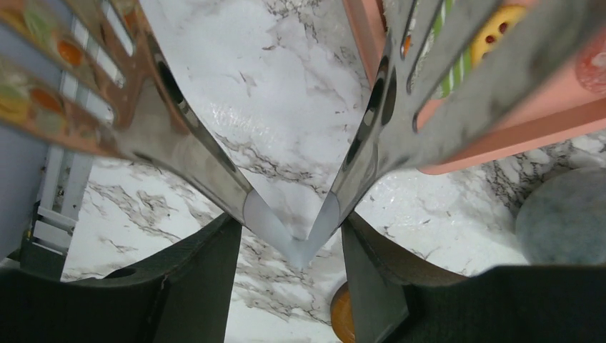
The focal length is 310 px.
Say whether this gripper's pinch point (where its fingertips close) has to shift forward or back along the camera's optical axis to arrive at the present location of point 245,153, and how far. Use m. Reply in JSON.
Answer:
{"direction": "forward", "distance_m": 0.098}

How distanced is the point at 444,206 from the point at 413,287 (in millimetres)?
233

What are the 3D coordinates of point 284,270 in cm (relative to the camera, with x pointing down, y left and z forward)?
(9.2, 2.0, 29.7)

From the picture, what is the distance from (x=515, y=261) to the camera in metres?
0.29

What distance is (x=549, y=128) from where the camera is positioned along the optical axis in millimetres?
202

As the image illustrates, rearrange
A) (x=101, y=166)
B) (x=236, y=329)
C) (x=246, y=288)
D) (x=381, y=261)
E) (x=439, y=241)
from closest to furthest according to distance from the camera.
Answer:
(x=381, y=261), (x=101, y=166), (x=439, y=241), (x=246, y=288), (x=236, y=329)

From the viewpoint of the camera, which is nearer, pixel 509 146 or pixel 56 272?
pixel 509 146

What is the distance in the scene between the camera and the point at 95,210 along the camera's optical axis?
0.27 m

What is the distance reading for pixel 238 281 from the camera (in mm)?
304

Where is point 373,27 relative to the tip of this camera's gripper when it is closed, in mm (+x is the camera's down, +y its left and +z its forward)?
(-101, -45, 23)

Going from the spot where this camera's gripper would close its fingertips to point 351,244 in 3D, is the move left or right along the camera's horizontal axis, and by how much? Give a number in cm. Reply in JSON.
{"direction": "right", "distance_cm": 2.5}

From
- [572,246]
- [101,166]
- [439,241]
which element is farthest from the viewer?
[439,241]

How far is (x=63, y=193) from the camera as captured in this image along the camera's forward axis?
28.5cm

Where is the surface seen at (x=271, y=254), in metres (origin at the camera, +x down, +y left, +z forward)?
(0.074, 0.032, 0.289)

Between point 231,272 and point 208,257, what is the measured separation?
3.4 centimetres

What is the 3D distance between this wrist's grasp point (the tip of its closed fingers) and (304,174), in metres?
0.11

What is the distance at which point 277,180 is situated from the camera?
25.7 centimetres

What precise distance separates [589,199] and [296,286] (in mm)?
241

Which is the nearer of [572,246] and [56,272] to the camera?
[572,246]

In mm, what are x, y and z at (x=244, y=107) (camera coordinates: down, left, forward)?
(-50, 46, 231)

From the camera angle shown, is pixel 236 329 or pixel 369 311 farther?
pixel 236 329

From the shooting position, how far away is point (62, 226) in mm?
295

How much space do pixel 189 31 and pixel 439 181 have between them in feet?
0.72

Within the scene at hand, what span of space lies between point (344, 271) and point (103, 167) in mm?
230

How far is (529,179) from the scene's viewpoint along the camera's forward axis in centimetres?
25.4

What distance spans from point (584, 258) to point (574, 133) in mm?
79

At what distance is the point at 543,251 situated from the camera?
219 millimetres
